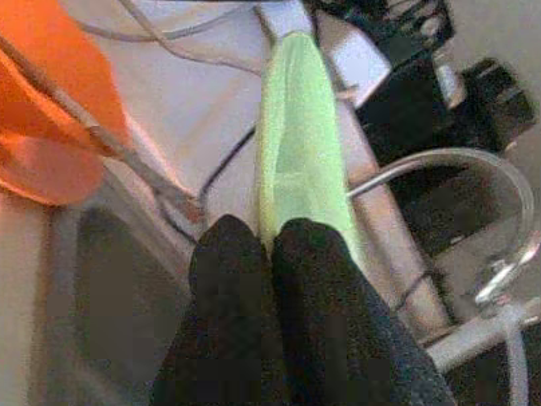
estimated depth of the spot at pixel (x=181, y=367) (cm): 6.3
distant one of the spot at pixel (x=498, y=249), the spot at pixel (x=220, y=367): spot at pixel (x=498, y=249)
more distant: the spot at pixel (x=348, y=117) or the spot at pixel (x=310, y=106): spot at pixel (x=348, y=117)
